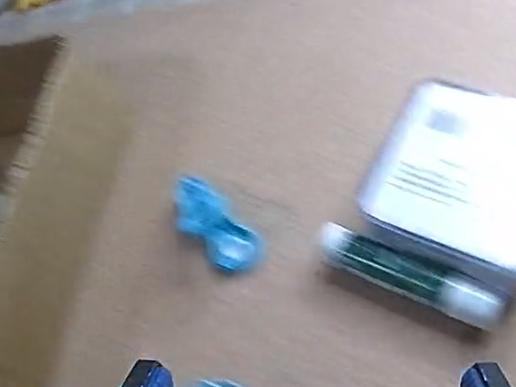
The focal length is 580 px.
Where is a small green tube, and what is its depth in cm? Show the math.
Pixel: (432, 285)
Edge pixels: (321, 237), (500, 314)
Size in pixels = sqrt((500 - 321)^2 + (314 - 237)^2) = 195 px
Physical size ≈ 7.3 cm
Distance from the camera = focal length * physical size / size in pixels = 580 * 7.3 / 195 = 21.7 cm
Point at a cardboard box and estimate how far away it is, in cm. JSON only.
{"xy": [40, 121], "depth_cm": 22.2}
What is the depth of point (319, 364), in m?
0.213
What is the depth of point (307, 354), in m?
0.216
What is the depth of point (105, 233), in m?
0.270
